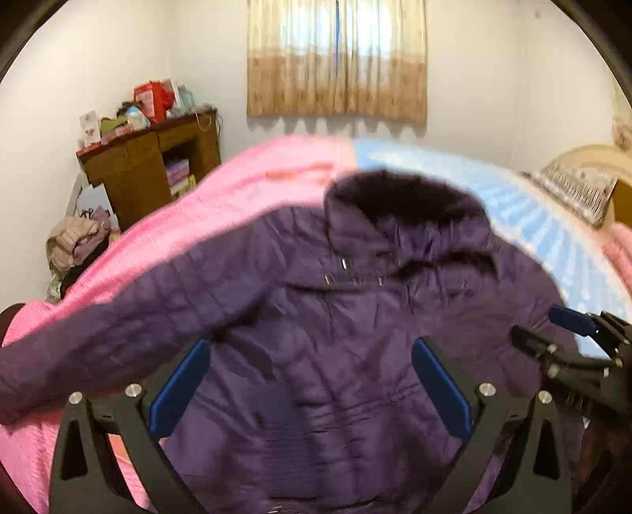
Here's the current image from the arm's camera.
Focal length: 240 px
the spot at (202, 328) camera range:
19.5 centimetres.
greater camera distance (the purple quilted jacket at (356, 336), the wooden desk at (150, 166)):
The wooden desk.
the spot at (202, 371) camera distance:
9.8 centimetres.
